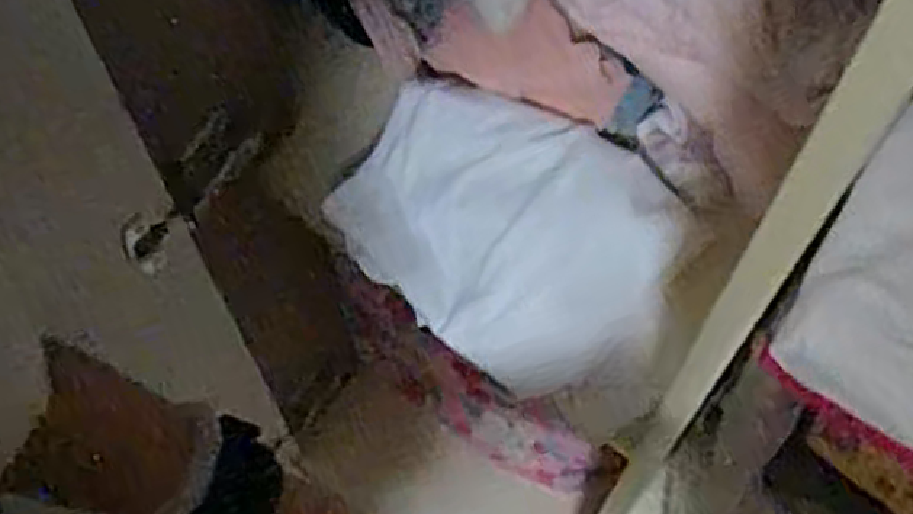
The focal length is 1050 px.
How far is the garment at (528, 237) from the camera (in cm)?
71.7
